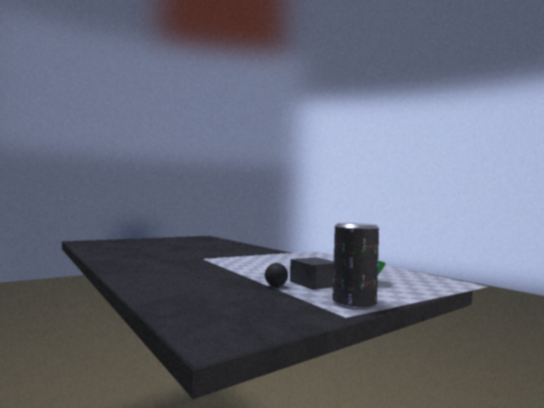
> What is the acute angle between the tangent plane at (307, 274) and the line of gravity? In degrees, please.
0
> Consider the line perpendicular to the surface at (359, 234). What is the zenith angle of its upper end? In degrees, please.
90
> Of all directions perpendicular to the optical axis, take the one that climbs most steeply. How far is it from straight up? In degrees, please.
0
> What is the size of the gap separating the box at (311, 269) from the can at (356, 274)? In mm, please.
61
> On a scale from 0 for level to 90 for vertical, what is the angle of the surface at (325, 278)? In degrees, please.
90
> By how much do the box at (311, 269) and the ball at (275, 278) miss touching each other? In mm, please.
24
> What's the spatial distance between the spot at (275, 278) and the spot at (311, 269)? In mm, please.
64
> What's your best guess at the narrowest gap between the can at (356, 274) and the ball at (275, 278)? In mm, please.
96
